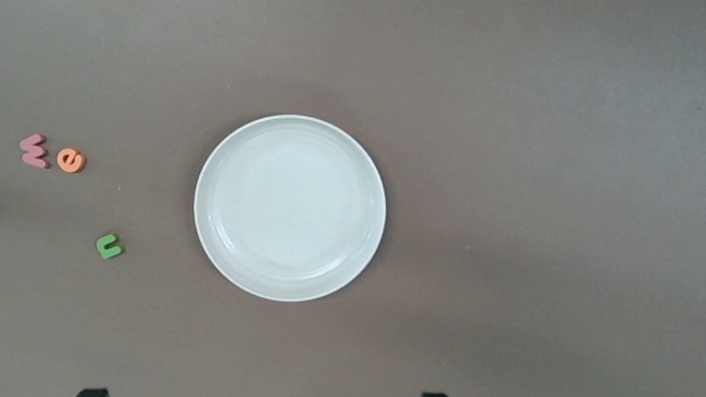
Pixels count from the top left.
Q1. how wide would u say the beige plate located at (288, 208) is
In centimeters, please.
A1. Somewhere near 19.9 cm.

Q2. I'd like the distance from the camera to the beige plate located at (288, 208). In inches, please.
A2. About 22.3 in from the camera.

